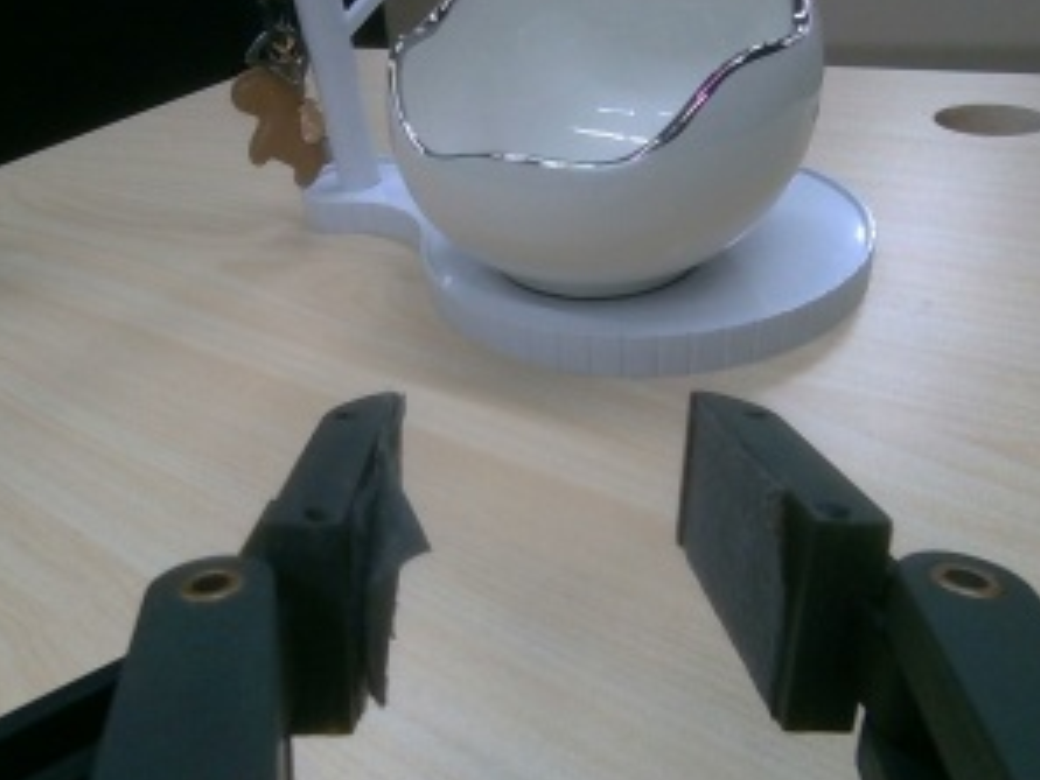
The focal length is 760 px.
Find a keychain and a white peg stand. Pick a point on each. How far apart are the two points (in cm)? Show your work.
Keychain: pixel (267, 96), depth ≈ 33.9 cm
White peg stand: pixel (779, 288), depth ≈ 24.6 cm
Difference across the image ≈ 21.6 cm
Depth difference = 33.9 − 24.6 = 9.3 cm
Straight-line distance = √(difference across the image² + depth difference²) = √(21.6² + 9.3²) = 23.5 cm
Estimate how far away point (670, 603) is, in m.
0.17
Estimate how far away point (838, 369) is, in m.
0.23
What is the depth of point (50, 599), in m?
0.19
